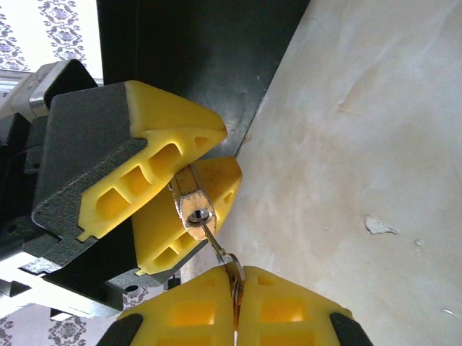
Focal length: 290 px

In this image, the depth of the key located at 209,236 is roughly 10.9 centimeters.
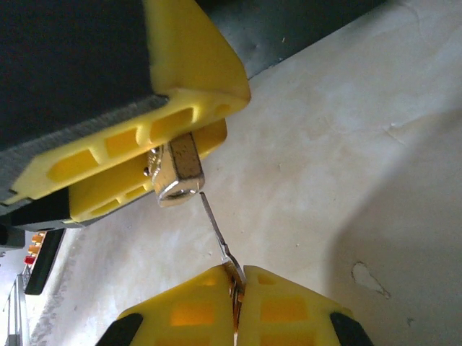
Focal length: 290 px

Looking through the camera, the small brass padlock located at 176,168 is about 7.3 centimeters away.
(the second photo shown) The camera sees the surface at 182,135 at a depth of 7.5 centimeters.
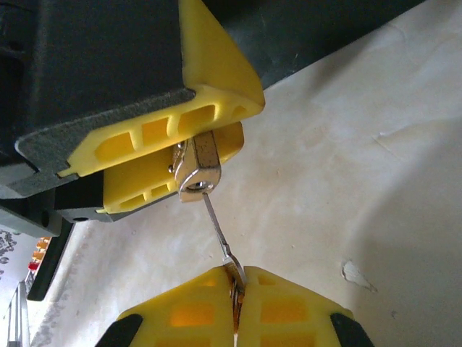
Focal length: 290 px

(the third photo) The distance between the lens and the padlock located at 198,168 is 8.5 centimeters.
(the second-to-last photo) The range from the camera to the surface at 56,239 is 37.9 centimeters.
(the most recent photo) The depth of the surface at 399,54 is 10.1 centimeters.
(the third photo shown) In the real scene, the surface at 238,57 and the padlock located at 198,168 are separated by 3.7 centimeters, point to point.
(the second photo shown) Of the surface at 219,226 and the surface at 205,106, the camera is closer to the surface at 205,106.
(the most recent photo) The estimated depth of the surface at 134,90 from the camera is 6.2 centimeters.
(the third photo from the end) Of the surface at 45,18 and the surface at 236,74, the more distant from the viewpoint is the surface at 45,18.
